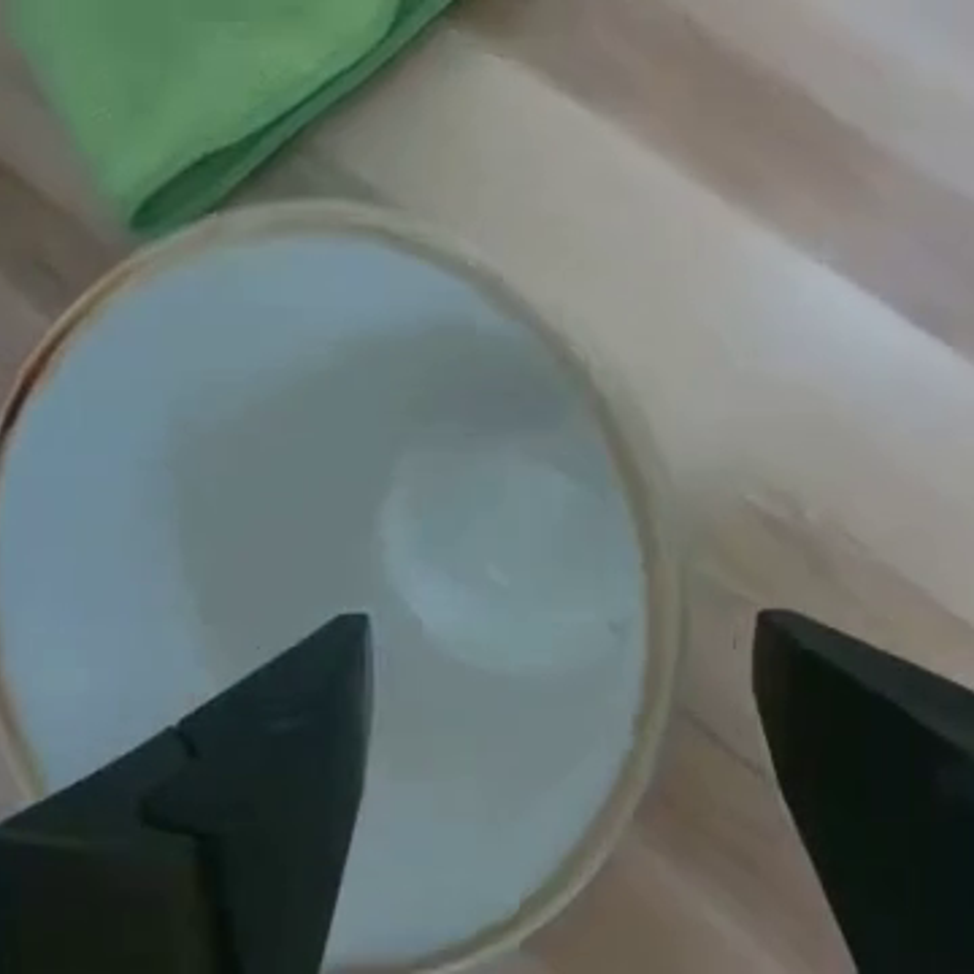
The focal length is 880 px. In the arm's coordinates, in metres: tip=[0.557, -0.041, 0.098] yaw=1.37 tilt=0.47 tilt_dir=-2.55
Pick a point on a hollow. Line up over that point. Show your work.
Hollow: at (342, 566)
Where the gripper would land: (675, 556)
Offset right in the picture ≈ -0.075 m
Offset up in the picture ≈ -0.003 m
Picture right, in the arm's axes = (cos(yaw), sin(yaw)) = (cos(1.37), sin(1.37)) = (0.199, 0.980)
Picture up, in the arm's axes = (-sin(yaw), cos(yaw)) = (-0.980, 0.199)
Move = offset right * picture right + offset up * picture up = -0.075 * (0.199, 0.980) + (-0.003) * (-0.980, 0.199) = (-0.012, -0.074) m
New position = tip + move = (0.557, -0.041) + (-0.012, -0.074) = (0.545, -0.115) m
Length of the move = sqrt((-0.012)^2 + (-0.074)^2) = 0.075 m
Already lined up (within 0.02 m)? 0.075 >= 0.02, so no
